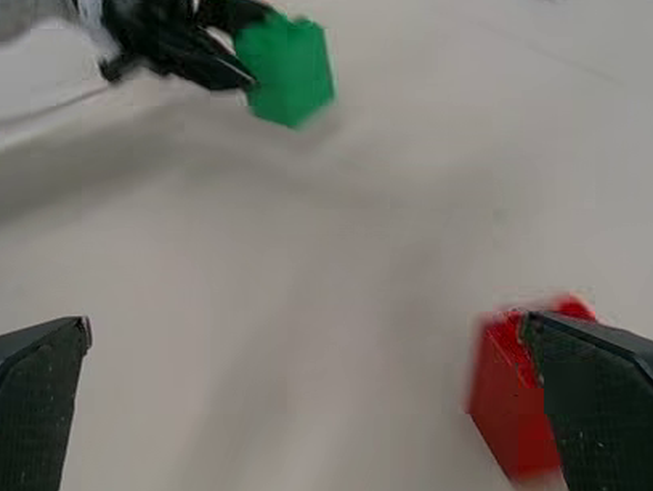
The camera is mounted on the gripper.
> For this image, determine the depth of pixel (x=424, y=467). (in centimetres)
18.4 centimetres
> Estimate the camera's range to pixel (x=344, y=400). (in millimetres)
207 millimetres
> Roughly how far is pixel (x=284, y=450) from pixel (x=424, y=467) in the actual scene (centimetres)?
4.2 centimetres
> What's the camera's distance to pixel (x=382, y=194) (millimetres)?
313 millimetres
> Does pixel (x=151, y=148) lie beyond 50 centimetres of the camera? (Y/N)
N
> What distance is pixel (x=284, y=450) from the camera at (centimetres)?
19.2 centimetres
